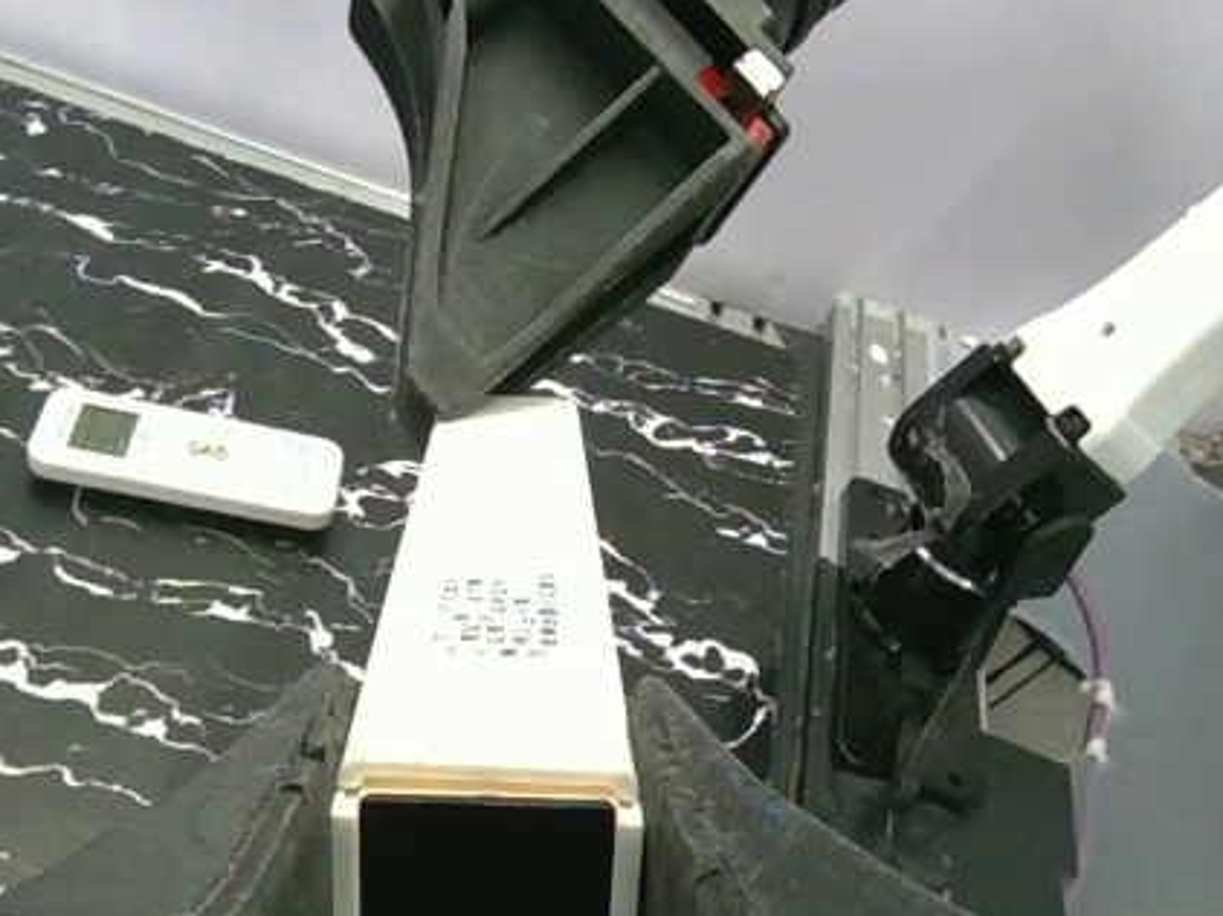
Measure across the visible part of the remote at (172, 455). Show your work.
True size ≈ 13.1 cm
Endpoints: (36, 428), (337, 489)
Size in the image = √((337 − 36)² + (489 − 428)²) = 307 px
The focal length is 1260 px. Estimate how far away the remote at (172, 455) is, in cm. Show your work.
Depth = focal length × true size ÷ size in the image = 1260 × 13.1 ÷ 307 = 53.8 cm
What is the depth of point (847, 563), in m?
0.627
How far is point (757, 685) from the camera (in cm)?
57.1
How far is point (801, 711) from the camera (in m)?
0.564
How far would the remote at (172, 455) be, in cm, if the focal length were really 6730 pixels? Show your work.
Depth = focal length × true size ÷ size in the image = 6730 × 13.1 ÷ 307 = 287.2 cm
